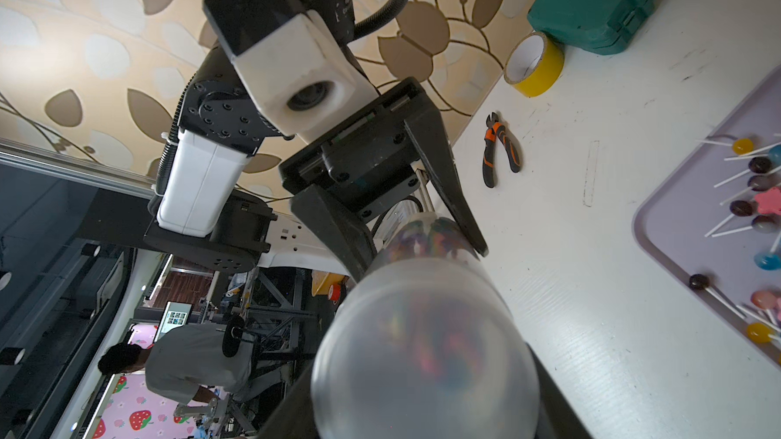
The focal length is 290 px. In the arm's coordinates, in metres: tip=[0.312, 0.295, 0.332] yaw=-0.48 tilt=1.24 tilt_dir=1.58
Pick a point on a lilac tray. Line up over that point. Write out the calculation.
Lilac tray: at (672, 241)
Spot straight below the gripper: (711, 375)
Gap right in the image ~ 0.014 m (measured in the arm's xy plane; from this camera angle, the point appears left of the landing spot)
Gap up in the image ~ 0.112 m
Image right, in the arm's axes = (cos(yaw), sin(yaw)) = (cos(-0.48), sin(-0.48)) = (0.887, -0.462)
Image up, in the arm's axes = (-sin(yaw), cos(yaw)) = (0.462, 0.887)
Move = gap right * image right + gap up * image up = 0.014 * (0.887, -0.462) + 0.112 * (0.462, 0.887) = (0.064, 0.093) m
Goal = tip + move = (0.312, 0.295) + (0.064, 0.093) = (0.376, 0.388) m
Length of the move = sqrt(0.064**2 + 0.093**2) = 0.113 m
Lined up before the move (within 0.02 m)? 0.113 >= 0.02, so no
